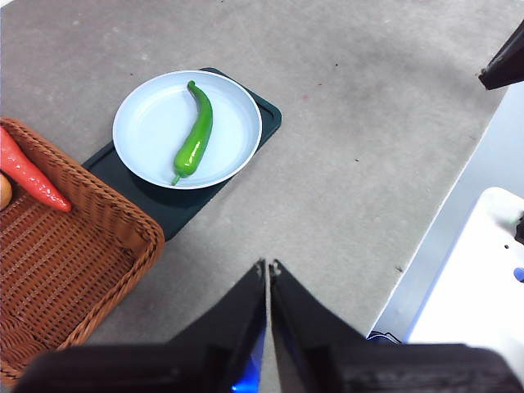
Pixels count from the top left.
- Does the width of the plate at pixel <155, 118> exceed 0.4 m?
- No
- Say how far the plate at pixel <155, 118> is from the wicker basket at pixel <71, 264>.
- 0.231 m
